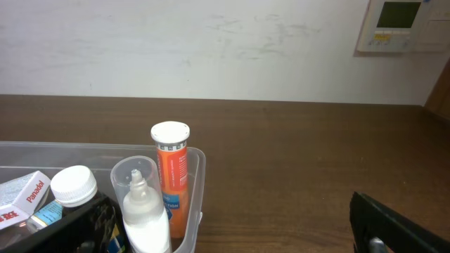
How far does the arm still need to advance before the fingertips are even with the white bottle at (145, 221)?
~42 millimetres
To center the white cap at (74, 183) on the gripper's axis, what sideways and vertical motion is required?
left by 120 millimetres, down by 47 millimetres
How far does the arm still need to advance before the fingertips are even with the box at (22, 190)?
~113 millimetres
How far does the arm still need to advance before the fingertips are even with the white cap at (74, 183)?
~74 millimetres
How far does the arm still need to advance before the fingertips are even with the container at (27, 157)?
~146 millimetres
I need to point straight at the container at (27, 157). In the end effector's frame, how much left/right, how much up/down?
left by 225 millimetres, down by 69 millimetres
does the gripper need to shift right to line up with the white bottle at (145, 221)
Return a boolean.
false
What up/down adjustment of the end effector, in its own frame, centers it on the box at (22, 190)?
down by 89 millimetres
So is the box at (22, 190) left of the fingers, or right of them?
left
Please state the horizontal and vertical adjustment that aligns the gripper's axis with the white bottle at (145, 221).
left by 53 millimetres, down by 53 millimetres
